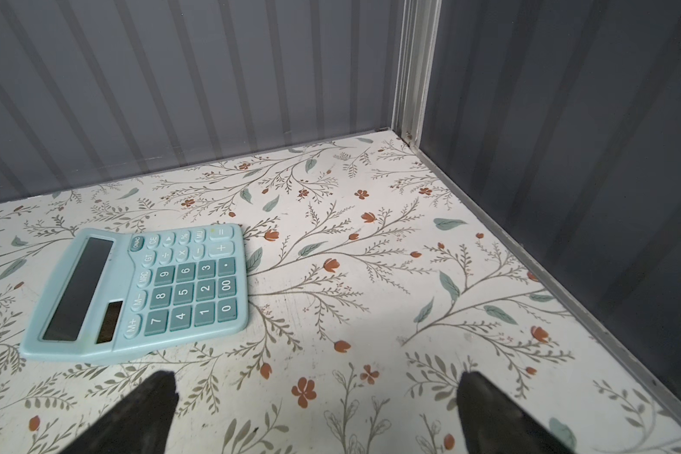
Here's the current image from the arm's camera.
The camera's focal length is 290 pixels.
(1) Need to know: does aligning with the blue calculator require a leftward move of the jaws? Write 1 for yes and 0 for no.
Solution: 1
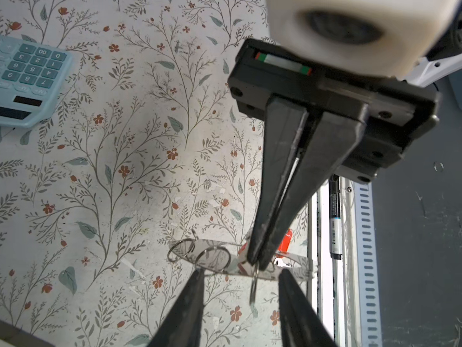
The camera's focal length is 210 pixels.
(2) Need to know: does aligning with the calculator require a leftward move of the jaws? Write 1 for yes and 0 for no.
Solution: 1
